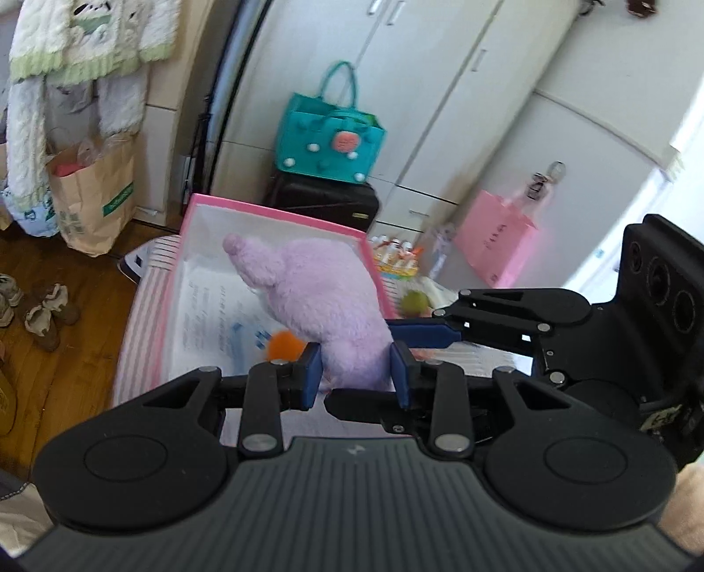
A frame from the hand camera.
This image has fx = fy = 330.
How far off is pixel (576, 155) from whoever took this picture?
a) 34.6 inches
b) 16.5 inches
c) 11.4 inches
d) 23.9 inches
a) 34.6 inches

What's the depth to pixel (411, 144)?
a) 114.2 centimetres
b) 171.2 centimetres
a) 114.2 centimetres

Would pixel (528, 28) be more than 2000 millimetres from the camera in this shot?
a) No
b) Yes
a) No

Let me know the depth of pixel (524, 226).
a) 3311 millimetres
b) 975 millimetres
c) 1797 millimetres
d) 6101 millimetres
b) 975 millimetres

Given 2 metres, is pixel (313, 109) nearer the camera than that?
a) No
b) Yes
b) Yes

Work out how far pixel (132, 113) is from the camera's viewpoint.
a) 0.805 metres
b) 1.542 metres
a) 0.805 metres

